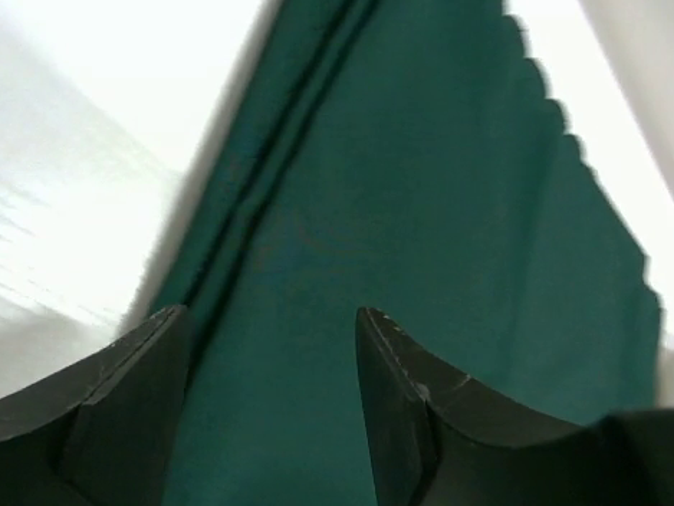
How far does the spot at (543, 394) lie from the point of view of this shot? (in cm)
Answer: About 37.7 centimeters
Which has the larger depth value, the spot at (585, 316) or the spot at (663, 371)?
Answer: The spot at (663, 371)
Please report the distance between the lens and the spot at (575, 46). (in cm)
Answer: About 48.2 centimeters
Is the spot at (604, 216) in front of the spot at (199, 125), as seen from the camera? (Y/N)
Answer: N
Could you work out the distance between the spot at (224, 82) and the spot at (199, 125)? (in cm)
Answer: About 2.3 centimeters
